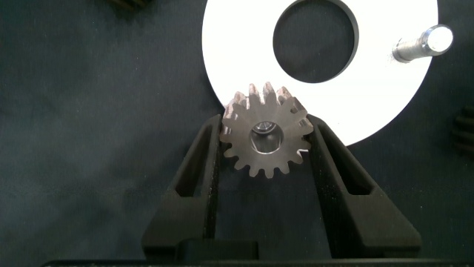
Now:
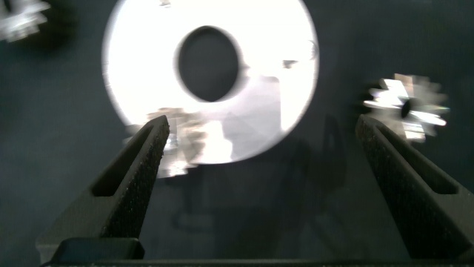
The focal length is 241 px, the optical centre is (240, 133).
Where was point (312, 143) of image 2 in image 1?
[397, 155]
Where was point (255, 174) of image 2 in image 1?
hidden
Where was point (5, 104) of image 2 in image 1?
[72, 66]
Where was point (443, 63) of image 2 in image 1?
out of view
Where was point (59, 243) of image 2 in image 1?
on the gripper
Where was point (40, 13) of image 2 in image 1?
out of view
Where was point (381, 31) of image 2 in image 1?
out of view
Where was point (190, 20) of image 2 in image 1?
out of view
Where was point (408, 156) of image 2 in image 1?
on the gripper
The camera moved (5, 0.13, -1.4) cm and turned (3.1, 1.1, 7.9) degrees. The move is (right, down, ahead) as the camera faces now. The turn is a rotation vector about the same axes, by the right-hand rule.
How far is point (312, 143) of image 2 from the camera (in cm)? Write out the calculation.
Same point in image 1: (397, 155)
Lens distortion: small
Corrected for the turn = (397, 155) rotated by (-3.1, -1.1, -7.9) degrees = (394, 146)
Shift in x = 394 − 312 = 82 px
Pixels from centre = 394 − 240 = 154 px
Depth = (focal length × move right − pixels from centre × move ahead) / shift = (241 × 5 − 154 × (-1.4)) / 82 = (1205 − (-215.6)) / 82 = 1420.6 / 82 = 17.3 cm
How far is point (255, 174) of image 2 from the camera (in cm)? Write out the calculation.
Same point in image 1: hidden, so can't triangulate
Estimated depth ≈ 17.7 cm
